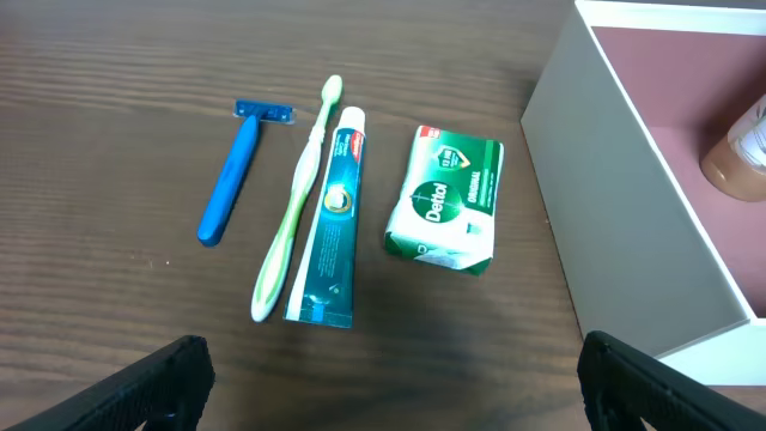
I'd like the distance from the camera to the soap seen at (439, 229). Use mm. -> Approx. 203 millimetres
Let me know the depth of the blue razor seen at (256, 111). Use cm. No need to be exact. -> Approx. 27 centimetres
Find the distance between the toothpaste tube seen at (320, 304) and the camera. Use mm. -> Approx. 197 millimetres
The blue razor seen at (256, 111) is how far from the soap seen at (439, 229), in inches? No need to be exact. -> Approx. 6 inches
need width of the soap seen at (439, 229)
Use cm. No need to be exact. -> Approx. 5 centimetres
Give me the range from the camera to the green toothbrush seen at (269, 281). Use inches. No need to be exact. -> Approx. 8 inches
